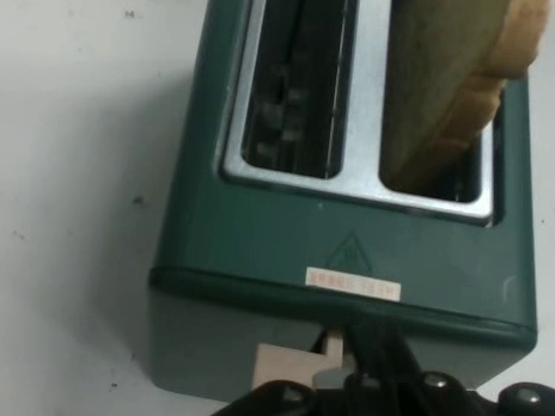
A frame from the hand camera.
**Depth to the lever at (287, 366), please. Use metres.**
0.227 metres.

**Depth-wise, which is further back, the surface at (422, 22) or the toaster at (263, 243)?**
The surface at (422, 22).

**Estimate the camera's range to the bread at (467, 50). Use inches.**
9.9 inches.

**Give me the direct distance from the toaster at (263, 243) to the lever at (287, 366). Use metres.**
0.040 metres.

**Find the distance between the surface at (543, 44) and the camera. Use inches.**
19.7 inches.

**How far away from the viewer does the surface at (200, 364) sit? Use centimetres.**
29.7 centimetres.

